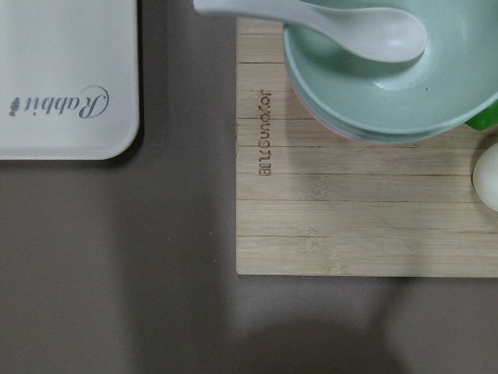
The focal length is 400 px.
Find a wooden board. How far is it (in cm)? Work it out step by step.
Position in the image: (334, 223)
Edges: (236, 147), (487, 147)
Apparent span = 487 - 236 = 251 px
Actual span: about 20.7 cm
Distance from the camera = focal length * actual span / apparent span = 400 * 20.7 / 251 = 33.0 cm
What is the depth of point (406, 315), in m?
0.345
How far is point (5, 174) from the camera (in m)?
0.349
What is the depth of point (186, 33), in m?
0.337
